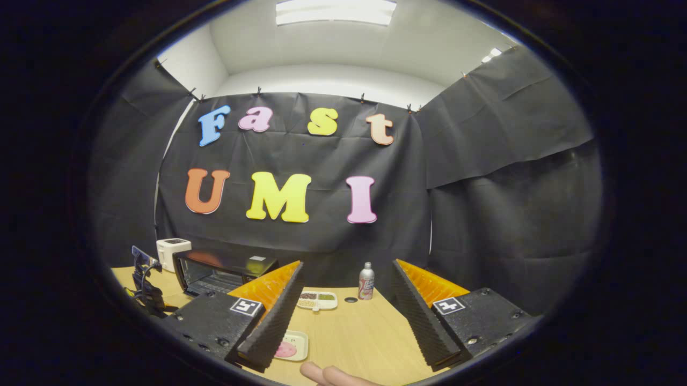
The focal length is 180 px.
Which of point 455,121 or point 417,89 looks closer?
point 455,121

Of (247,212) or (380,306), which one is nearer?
(380,306)

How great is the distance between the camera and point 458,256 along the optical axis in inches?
27.60

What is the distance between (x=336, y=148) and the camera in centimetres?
104.8

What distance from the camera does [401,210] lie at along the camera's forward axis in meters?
1.007

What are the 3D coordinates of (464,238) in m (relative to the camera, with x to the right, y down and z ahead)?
(0.602, 0.240, 0.693)

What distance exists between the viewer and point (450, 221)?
0.823 meters

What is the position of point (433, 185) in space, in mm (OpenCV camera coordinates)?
(565, -80, 992)

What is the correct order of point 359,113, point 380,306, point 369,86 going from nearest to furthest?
point 380,306 → point 359,113 → point 369,86

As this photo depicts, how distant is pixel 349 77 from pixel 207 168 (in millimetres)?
1984

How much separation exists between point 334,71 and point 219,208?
225.5 cm

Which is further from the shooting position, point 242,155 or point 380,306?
point 242,155

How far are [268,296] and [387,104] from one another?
153.9cm

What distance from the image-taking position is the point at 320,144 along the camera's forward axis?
3.363ft

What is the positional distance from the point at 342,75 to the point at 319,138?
148.9cm

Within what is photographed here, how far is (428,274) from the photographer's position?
0.349 ft

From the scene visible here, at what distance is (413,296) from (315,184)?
0.916 m

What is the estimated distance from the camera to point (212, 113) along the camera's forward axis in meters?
0.860

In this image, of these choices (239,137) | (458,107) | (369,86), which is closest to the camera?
(458,107)

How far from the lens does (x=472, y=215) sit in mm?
670

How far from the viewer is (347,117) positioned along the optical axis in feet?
3.693

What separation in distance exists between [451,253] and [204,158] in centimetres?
161.4

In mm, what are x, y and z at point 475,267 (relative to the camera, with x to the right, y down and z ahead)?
(613, 379, 569)
